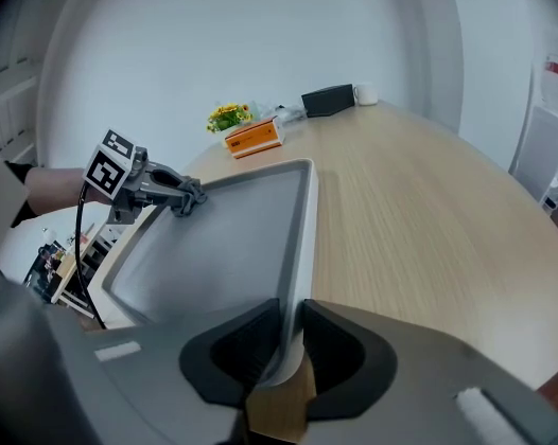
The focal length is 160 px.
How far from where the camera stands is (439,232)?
108 millimetres

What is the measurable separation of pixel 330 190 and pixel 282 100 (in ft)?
2.538

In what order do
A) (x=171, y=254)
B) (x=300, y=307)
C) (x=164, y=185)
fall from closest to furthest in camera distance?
(x=300, y=307) < (x=171, y=254) < (x=164, y=185)

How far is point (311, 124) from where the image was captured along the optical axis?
0.506 meters

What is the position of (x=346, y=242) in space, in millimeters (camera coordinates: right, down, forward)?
(65, 19, 146)

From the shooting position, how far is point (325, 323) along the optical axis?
7.4 centimetres

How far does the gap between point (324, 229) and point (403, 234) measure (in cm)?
8.1

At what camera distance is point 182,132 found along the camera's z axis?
88.7 cm

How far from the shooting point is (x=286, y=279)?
0.420 ft

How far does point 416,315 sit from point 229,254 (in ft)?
0.559

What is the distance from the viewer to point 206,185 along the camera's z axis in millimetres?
316

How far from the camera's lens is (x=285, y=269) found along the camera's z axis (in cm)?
13.3

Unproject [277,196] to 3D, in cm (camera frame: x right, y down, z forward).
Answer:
(-0.2, -3.3, 19.9)

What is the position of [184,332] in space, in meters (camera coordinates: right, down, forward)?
(-0.096, 0.107, 0.129)

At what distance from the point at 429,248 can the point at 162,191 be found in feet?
1.212

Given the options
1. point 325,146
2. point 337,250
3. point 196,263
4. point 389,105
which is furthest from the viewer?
point 389,105

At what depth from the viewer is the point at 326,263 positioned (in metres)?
0.138

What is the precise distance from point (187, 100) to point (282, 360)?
1171 millimetres

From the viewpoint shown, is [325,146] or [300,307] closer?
[300,307]

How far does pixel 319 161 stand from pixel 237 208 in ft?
0.582

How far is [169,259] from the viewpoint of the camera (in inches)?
7.55

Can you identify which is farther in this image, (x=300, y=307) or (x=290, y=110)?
(x=290, y=110)
